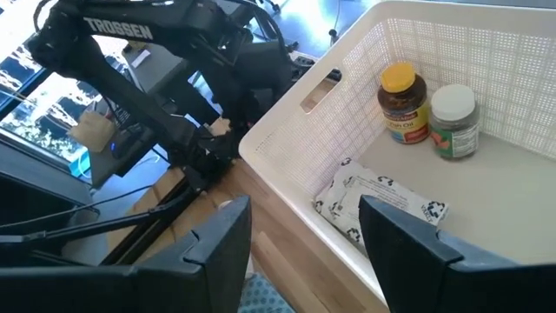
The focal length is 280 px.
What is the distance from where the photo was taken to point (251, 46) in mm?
396

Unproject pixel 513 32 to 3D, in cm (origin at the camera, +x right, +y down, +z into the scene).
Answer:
(24.1, -13.0, 29.4)

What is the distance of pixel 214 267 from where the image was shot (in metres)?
0.064

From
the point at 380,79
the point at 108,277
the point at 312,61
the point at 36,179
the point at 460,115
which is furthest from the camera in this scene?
the point at 36,179

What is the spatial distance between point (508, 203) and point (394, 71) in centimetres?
23.6

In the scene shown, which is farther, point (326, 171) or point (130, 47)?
point (130, 47)

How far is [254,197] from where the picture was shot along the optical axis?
1.999 feet

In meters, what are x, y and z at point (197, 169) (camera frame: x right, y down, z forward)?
(-0.206, 0.029, 0.680)

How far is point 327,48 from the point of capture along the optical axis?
2.272m

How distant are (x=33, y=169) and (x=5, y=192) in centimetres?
32.4

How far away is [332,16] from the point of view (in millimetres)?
2503

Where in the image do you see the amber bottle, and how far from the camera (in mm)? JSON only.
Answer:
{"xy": [401, 103], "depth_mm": 421}

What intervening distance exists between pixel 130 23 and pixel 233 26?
0.132 m

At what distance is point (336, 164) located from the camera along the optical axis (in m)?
0.498

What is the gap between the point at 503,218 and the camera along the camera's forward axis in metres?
0.367

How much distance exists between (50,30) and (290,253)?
1.611ft

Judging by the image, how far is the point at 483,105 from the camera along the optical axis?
15.51 inches

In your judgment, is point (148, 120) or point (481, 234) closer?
point (481, 234)
